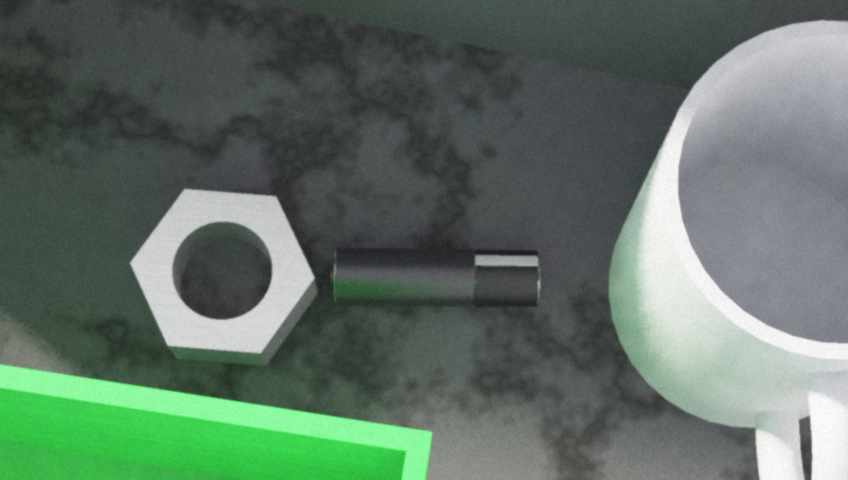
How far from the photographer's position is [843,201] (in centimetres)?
52.1

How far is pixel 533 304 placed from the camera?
51.2 cm

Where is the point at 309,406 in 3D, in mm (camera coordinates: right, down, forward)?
(-28, 41, 515)

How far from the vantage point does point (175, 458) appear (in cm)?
48.2

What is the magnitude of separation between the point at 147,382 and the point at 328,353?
0.149 feet

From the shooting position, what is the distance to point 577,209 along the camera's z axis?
1.727 feet

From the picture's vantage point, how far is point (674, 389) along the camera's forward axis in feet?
1.641

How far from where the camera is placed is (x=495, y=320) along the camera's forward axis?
0.520 metres

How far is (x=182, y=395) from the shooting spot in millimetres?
395

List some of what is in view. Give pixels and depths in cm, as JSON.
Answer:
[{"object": "nut", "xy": [203, 228], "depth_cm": 50.7}]

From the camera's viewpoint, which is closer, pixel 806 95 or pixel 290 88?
pixel 806 95

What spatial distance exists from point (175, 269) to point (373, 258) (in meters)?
0.048

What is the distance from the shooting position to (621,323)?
509 millimetres

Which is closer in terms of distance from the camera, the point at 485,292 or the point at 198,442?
the point at 198,442

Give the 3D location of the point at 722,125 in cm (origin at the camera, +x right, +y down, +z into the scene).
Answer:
(6.9, -2.6, 48.0)

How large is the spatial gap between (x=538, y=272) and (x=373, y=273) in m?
0.040

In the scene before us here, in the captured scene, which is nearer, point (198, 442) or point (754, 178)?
point (198, 442)

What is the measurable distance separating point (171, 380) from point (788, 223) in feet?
0.521
